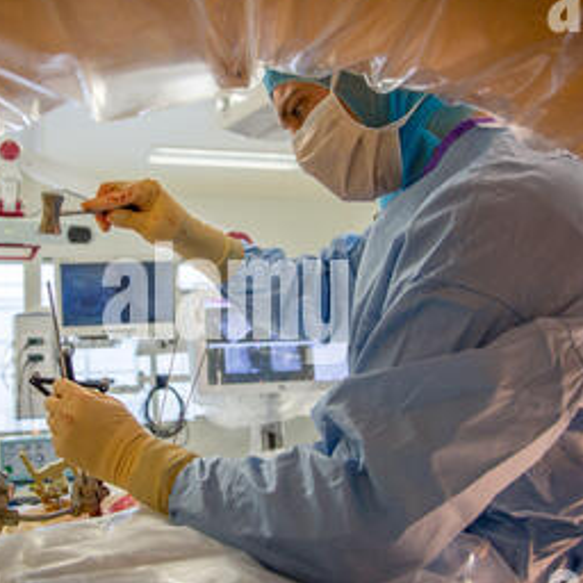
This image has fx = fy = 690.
Width across the surgical mask, please.
1) 35cm 2) 16cm
2
So how far away from us is the blue surgical cap located at (383,112) in this picture?
1) 47cm 2) 84cm 3) 26cm 4) 150cm
2
How far is the surgical mask from where the picture was taken?
1) 176cm 2) 85cm
2
